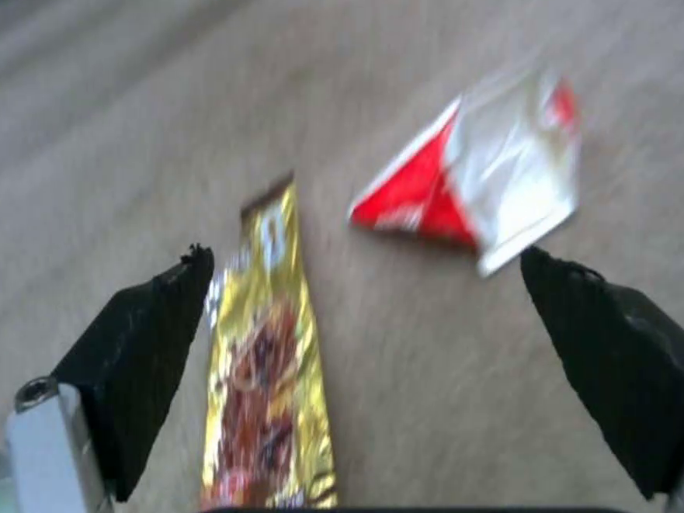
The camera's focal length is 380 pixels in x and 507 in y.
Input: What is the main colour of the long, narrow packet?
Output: Gold
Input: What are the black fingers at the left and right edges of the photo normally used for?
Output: Gripping and picking up objects
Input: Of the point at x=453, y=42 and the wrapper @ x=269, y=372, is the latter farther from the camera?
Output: No
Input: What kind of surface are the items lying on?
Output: They are lying on a plain greyish-brown surface.
